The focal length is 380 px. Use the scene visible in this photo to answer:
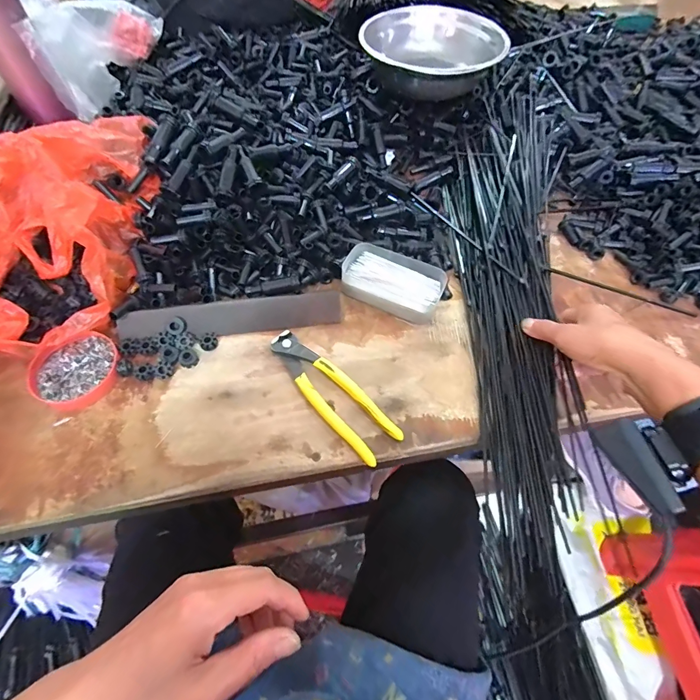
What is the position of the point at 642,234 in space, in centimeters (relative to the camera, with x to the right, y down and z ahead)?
(39.6, -15.7, 51.4)

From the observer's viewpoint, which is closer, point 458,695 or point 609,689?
point 458,695

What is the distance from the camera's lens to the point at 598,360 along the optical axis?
12.94 inches

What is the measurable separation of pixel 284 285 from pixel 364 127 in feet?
1.12

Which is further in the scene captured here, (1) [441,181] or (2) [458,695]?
(1) [441,181]

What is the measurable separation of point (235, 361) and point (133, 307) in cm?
12.5

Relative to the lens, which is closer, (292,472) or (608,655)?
(292,472)

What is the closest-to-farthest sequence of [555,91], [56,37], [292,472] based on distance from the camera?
[292,472], [56,37], [555,91]

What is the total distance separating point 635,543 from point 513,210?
98.2cm

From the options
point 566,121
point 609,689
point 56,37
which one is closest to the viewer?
point 56,37

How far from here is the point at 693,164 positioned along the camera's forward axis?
543 millimetres

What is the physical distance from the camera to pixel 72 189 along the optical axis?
39.2 cm

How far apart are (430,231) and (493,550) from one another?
0.88 metres

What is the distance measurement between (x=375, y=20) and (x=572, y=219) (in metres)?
0.44

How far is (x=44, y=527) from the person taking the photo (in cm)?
33.4

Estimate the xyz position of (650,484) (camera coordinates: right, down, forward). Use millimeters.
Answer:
(221, 99, 284)

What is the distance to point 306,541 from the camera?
101.4 centimetres

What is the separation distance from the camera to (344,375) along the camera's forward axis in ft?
1.29

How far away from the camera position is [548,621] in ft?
2.95

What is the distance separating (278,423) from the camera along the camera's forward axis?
0.38 m

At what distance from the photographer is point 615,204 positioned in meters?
0.54

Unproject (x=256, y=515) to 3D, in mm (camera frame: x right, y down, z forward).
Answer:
(-255, 448, 1033)

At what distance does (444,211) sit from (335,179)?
0.544 ft
